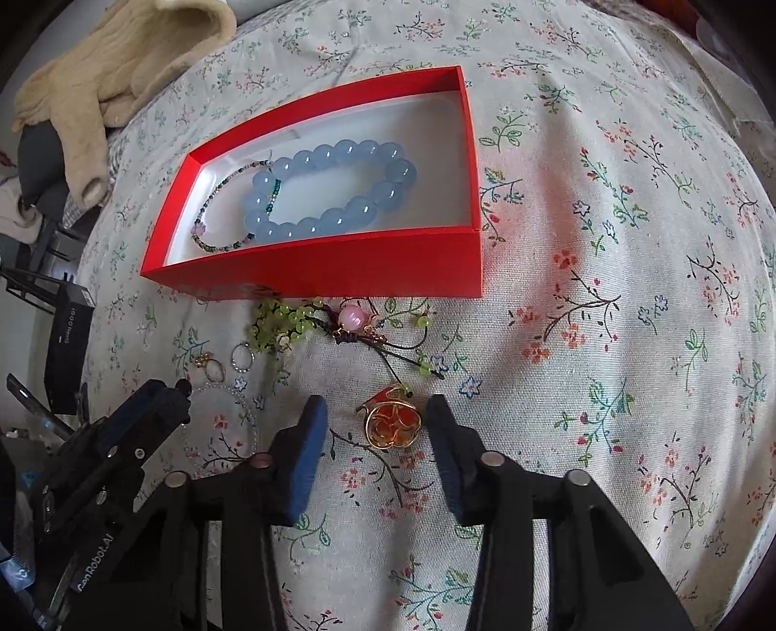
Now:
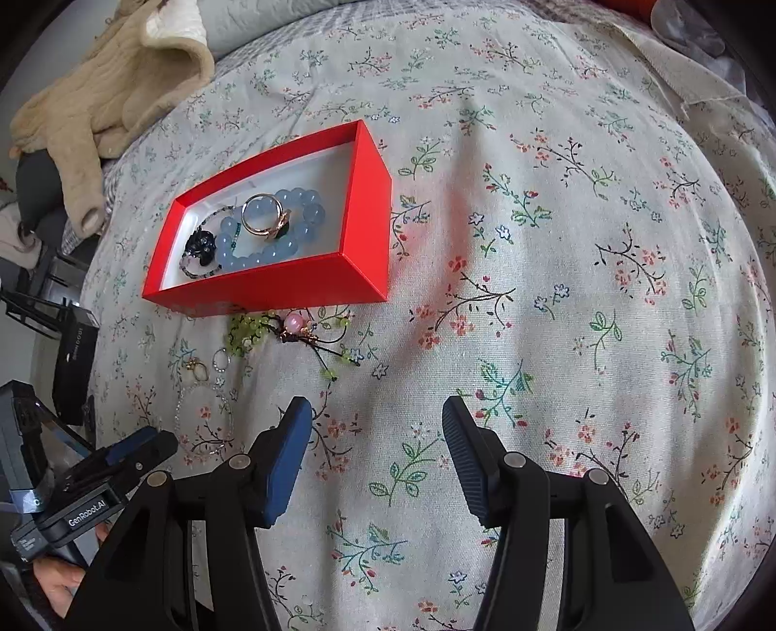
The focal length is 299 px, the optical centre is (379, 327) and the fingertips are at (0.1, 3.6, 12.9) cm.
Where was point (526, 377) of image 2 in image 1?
[628, 398]
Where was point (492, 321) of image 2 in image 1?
[602, 332]
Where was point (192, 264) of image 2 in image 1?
[208, 233]
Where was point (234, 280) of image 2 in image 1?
[273, 254]
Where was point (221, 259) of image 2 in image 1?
[253, 227]
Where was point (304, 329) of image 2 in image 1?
[367, 327]
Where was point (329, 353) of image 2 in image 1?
[401, 360]
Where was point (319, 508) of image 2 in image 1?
[382, 550]
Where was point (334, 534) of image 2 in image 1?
[401, 580]
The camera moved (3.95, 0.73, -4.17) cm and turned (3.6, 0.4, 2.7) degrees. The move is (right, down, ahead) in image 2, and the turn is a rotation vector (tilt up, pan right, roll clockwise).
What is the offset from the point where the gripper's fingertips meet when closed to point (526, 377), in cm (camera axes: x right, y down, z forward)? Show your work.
Match in image 1: (628, 398)
Lens distortion: too large to triangulate
Depth by eye ≈ 13.8 cm
Right of the camera ≈ 7.5 cm
Down from the camera ≈ 2.5 cm
From the fingertips = (right, down, depth) - fingertips = (7.5, 2.5, 13.8) - (0.1, 3.6, 12.9) = (7.4, -1.1, 0.9) cm
Is that point where the fingertips would close? no
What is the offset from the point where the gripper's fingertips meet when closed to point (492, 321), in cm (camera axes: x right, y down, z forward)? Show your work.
Match in image 1: (602, 332)
Lens distortion: too large to triangulate
Depth by eye ≈ 14.8 cm
Right of the camera ≈ 5.9 cm
Down from the camera ≈ -0.3 cm
From the fingertips = (right, down, depth) - fingertips = (5.9, -0.3, 14.8) - (0.1, 3.6, 12.9) = (5.8, -3.9, 1.9) cm
Is that point where the fingertips would close? no
